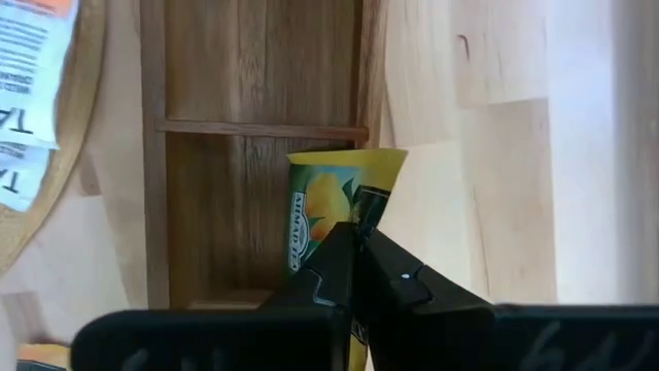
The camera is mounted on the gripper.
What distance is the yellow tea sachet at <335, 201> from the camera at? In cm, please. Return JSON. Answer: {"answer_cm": 11.4}
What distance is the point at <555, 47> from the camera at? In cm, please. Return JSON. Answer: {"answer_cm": 15.6}
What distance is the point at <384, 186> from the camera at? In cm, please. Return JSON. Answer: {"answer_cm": 9.7}
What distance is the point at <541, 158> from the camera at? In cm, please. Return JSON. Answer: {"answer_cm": 16.3}
